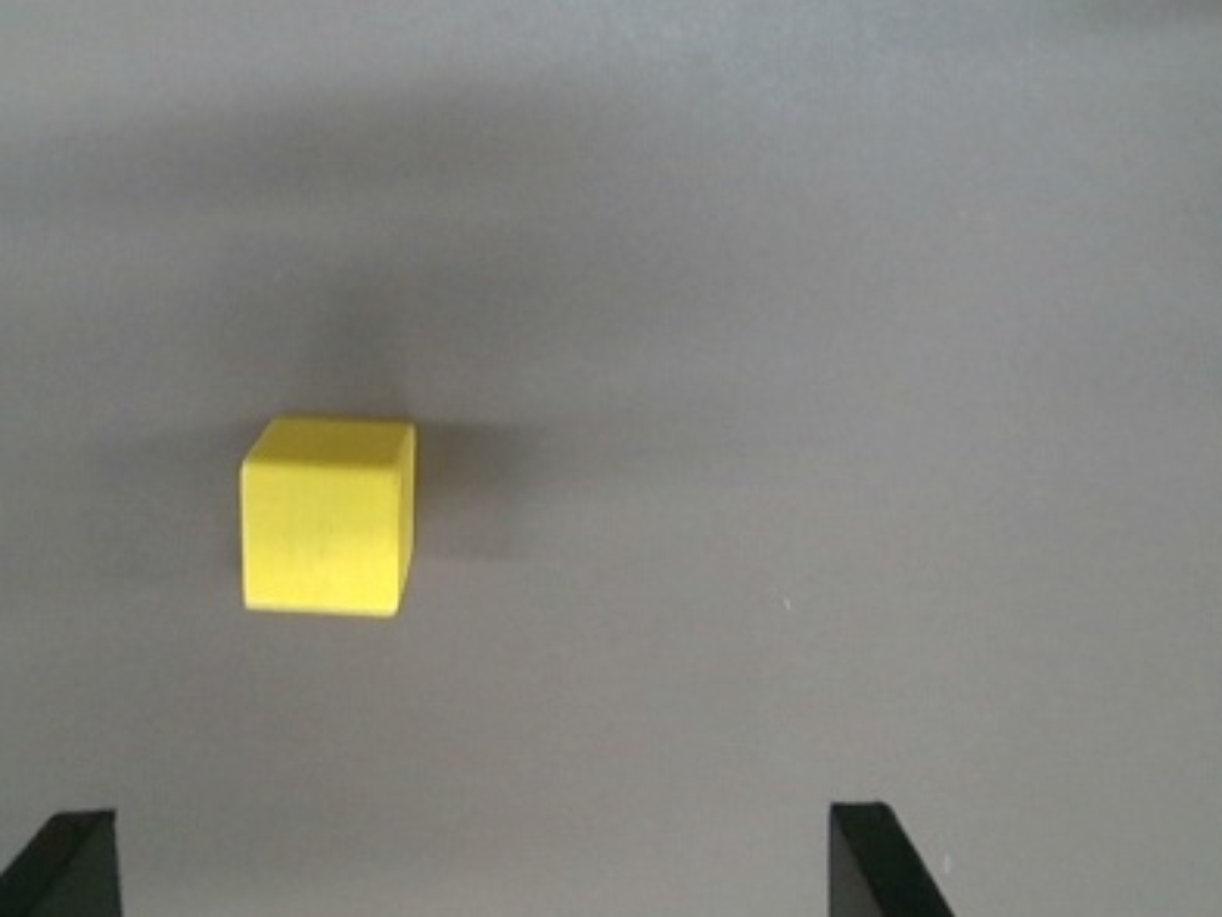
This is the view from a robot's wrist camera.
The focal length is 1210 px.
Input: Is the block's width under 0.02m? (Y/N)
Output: N
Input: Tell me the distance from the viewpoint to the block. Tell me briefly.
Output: 0.372m.
